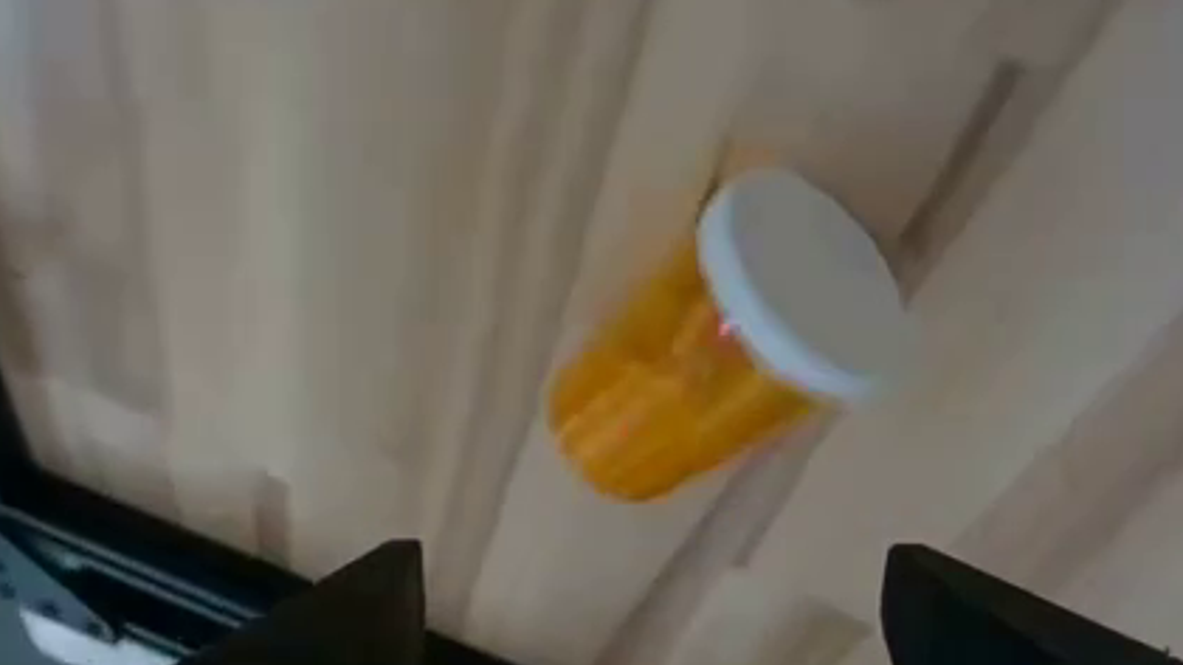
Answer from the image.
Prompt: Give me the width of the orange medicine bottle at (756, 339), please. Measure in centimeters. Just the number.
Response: 4.3

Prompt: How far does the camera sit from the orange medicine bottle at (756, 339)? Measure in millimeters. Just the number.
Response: 156

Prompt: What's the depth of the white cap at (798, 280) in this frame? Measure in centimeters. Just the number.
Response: 16.1

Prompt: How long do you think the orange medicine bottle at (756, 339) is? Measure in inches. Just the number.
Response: 3.2

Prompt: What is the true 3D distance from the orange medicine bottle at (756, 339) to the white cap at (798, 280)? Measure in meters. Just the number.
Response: 0.015

